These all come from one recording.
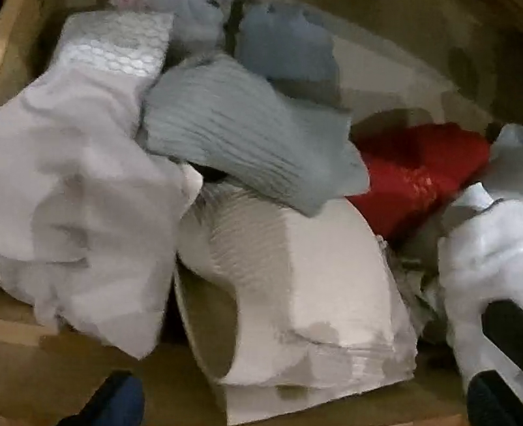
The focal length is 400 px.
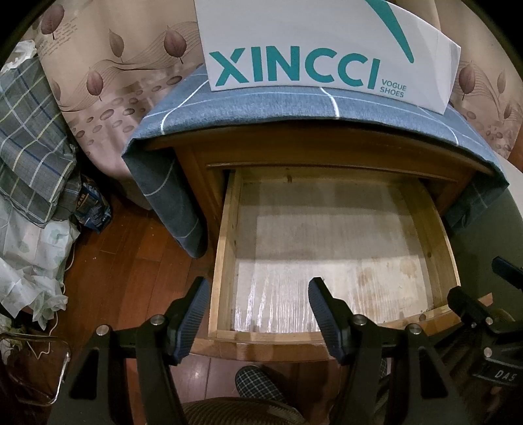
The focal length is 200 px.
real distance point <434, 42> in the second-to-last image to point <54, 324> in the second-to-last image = 33.0 centimeters
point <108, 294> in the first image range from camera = 14.1 centimeters
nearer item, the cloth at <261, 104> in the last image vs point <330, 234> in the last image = The cloth at <261, 104> in the last image
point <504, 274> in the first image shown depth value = 15.6 centimeters
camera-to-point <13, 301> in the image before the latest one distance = 16.6 centimeters
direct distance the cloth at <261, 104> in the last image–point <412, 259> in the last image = 34.5 centimeters
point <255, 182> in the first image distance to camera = 16.5 centimeters
